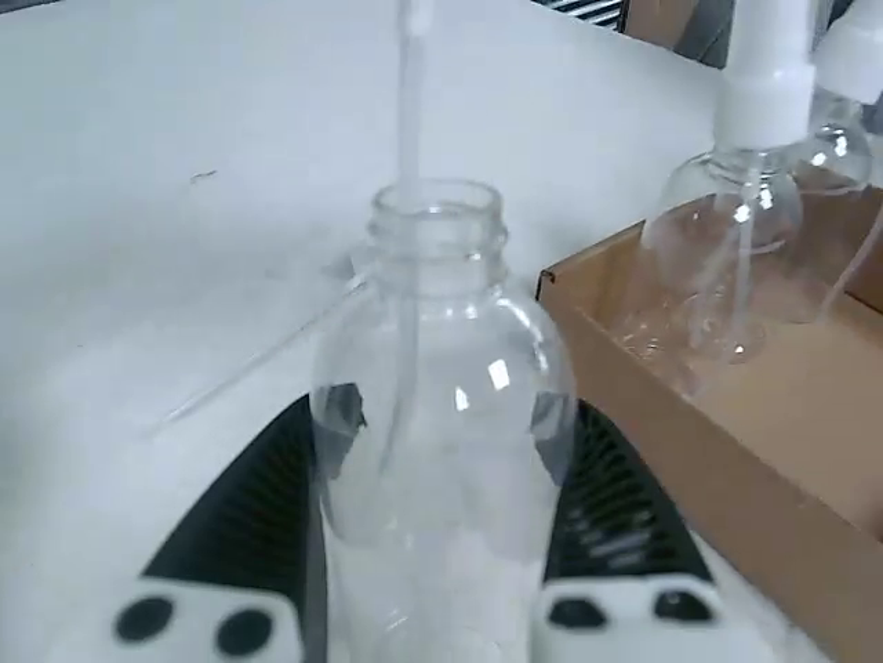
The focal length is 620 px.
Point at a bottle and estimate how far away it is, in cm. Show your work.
Pixel: (439, 511)
Edges: (315, 421), (573, 421)
Apparent span = 573 − 315 = 258 px
True span ≈ 4.7 cm
Depth = focal length × true span ÷ apparent span = 620 × 4.7 ÷ 258 = 11.3 cm
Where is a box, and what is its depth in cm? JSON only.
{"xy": [780, 408], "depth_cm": 24.2}
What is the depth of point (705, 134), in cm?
39.2
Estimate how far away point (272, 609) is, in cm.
7.6
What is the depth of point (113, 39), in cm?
44.1
